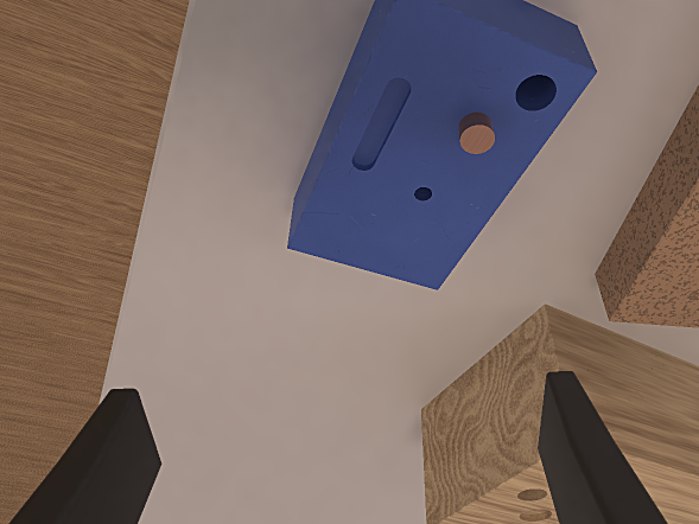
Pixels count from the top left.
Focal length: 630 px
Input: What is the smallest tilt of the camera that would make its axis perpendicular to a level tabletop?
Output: approximately 47°
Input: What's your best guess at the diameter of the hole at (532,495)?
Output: approximately 16 mm
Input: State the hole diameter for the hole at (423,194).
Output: approximately 7 mm
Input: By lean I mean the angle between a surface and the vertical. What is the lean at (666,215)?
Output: approximately 0°
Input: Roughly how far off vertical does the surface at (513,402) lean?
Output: approximately 0°
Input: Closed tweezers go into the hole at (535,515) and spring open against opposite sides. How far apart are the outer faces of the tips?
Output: approximately 18 mm
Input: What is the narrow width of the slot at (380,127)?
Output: approximately 8 mm
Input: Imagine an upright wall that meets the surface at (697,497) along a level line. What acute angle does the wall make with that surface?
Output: approximately 90°
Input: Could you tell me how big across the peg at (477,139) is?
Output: approximately 12 mm
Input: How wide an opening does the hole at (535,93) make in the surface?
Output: approximately 13 mm
